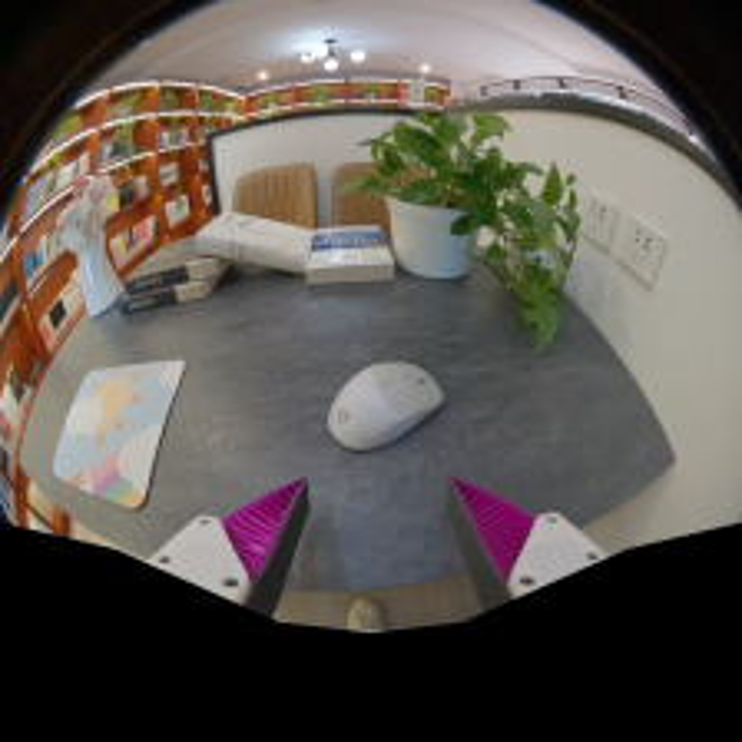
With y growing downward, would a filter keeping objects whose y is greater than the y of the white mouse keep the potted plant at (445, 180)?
no
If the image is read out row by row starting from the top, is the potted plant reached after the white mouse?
no
